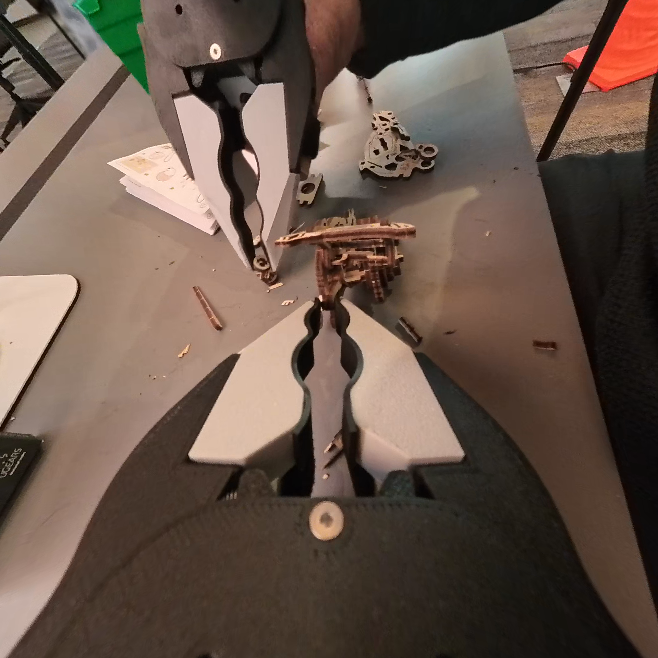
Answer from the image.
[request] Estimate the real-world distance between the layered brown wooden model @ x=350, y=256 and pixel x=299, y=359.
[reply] about 6.2cm
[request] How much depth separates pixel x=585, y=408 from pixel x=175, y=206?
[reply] about 13.5cm
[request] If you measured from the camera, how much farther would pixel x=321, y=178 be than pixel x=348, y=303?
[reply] about 12.1cm
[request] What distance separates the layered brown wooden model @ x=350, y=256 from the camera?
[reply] about 13.3cm
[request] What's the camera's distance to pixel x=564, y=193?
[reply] about 19.5cm
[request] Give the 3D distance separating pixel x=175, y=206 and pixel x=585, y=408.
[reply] about 34.4cm
